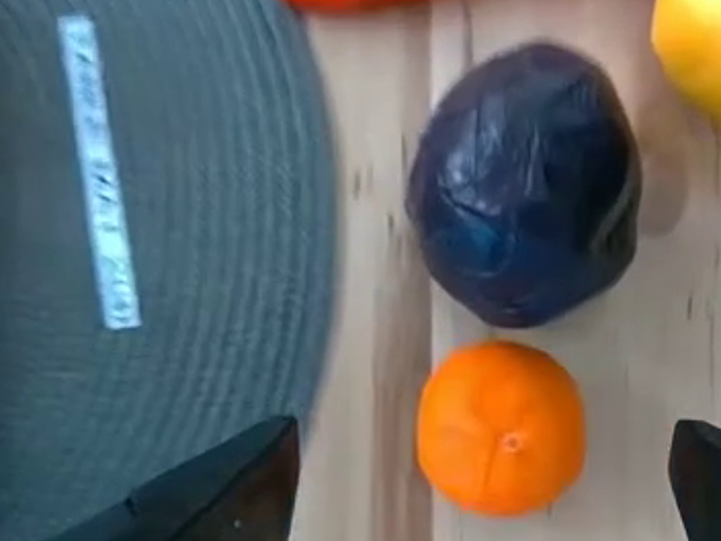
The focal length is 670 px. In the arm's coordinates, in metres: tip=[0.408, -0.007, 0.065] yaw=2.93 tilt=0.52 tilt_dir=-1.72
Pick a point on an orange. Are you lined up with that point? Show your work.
Orange: pixel (498, 427)
Spot straight below the gripper: (490, 450)
Offset right in the image ≈ 0.002 m
Offset up in the image ≈ 0.005 m
Image right, in the arm's axes = (cos(yaw), sin(yaw)) = (cos(2.93), sin(2.93)) = (-0.978, 0.210)
Image up, in the arm's axes = (-sin(yaw), cos(yaw)) = (-0.210, -0.978)
Move = offset right × image right + offset up × image up = 0.002 × (-0.978, 0.210) + 0.005 × (-0.210, -0.978) = (-0.003, -0.004) m
New position = tip + move = (0.408, -0.007) + (-0.003, -0.004) = (0.405, -0.011) m
Distance to move = √((-0.003)² + (-0.004)²) = 0.005 m
Lined up (within 0.02 m)? 0.005 < 0.02, so yes
